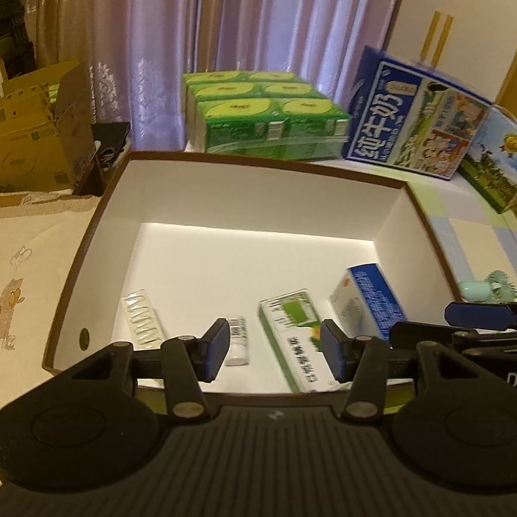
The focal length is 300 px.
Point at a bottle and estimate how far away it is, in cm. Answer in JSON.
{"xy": [238, 339], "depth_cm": 28.2}
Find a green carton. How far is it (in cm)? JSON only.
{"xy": [297, 341], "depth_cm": 28.4}
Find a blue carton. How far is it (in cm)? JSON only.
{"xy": [370, 304], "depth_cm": 28.4}
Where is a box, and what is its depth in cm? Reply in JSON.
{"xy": [96, 222], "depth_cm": 23.3}
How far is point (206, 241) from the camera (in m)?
0.381
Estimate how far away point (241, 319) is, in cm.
29.7
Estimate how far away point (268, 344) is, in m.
0.310
